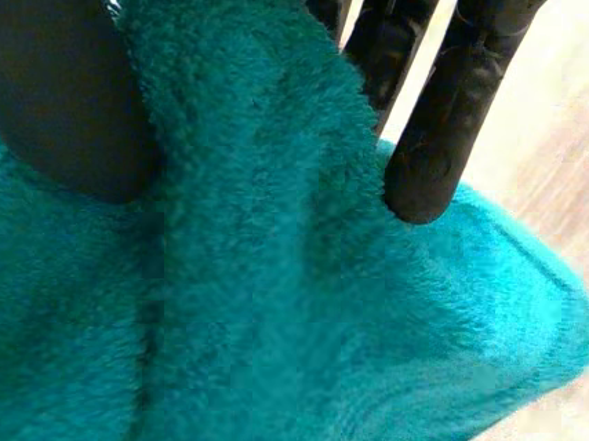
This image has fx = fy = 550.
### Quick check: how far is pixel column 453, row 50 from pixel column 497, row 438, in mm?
572 mm.

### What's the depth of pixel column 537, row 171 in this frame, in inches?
24.3 in.

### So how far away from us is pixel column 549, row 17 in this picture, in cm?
63.7 cm.

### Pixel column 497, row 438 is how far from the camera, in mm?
593 mm.

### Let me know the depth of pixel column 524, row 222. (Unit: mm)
614 mm.

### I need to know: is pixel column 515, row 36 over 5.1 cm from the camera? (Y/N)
Y.

